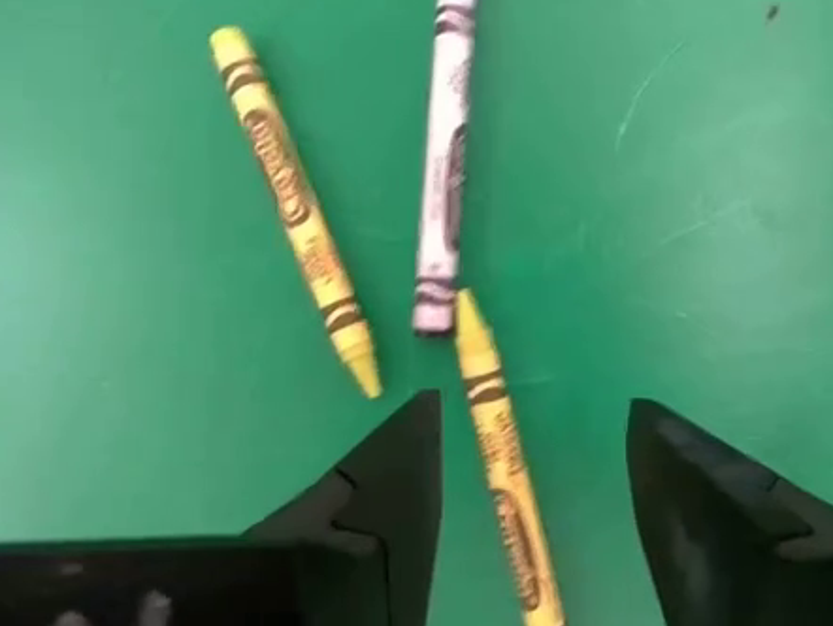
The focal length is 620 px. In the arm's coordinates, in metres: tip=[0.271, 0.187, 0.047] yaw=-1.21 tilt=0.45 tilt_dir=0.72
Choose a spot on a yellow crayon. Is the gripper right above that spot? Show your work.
Yellow crayon: pixel (504, 464)
Spot straight below the gripper: (550, 409)
Offset right in the picture ≈ -0.010 m
Offset up in the picture ≈ -0.012 m
Picture right, in the arm's axes = (cos(yaw), sin(yaw)) = (cos(-1.21), sin(-1.21)) = (0.353, -0.936)
Picture up, in the arm's axes = (-sin(yaw), cos(yaw)) = (0.936, 0.353)
Move = offset right · picture right + offset up · picture up = -0.010 · (0.353, -0.936) + (-0.012) · (0.936, 0.353) = (-0.015, 0.005) m
Target = tip + move = (0.271, 0.187) + (-0.015, 0.005) = (0.256, 0.192) m
Distance to move = √((-0.015)² + 0.005²) = 0.016 m
Lined up (within 0.02 m)? 0.016 < 0.02, so yes
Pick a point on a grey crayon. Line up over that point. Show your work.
Grey crayon: pixel (443, 159)
Spot straight below the gripper: (550, 409)
Offset right in the picture ≈ -0.023 m
Offset up in the picture ≈ 0.055 m
Picture right, in the arm's axes = (cos(yaw), sin(yaw)) = (cos(-1.21), sin(-1.21)) = (0.353, -0.936)
Picture up, in the arm's axes = (-sin(yaw), cos(yaw)) = (0.936, 0.353)
Move = offset right · picture right + offset up · picture up = -0.023 · (0.353, -0.936) + 0.055 · (0.936, 0.353) = (0.043, 0.041) m
Target = tip + move = (0.271, 0.187) + (0.043, 0.041) = (0.314, 0.228) m
Distance to move = √(0.043² + 0.041²) = 0.059 m
Already lined up (within 0.02 m)? 0.059 ≥ 0.02, so no
